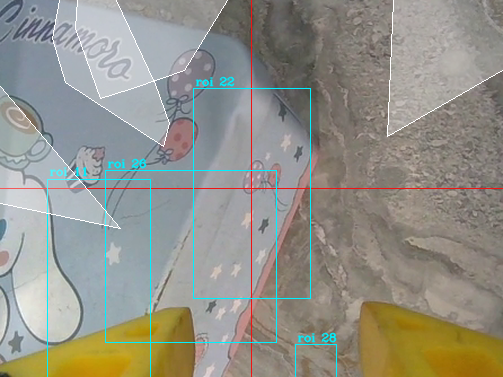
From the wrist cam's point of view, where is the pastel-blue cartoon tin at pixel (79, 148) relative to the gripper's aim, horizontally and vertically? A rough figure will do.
Left: 60 mm, up: 18 mm.

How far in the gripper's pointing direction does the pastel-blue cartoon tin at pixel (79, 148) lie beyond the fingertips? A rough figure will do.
54 mm.

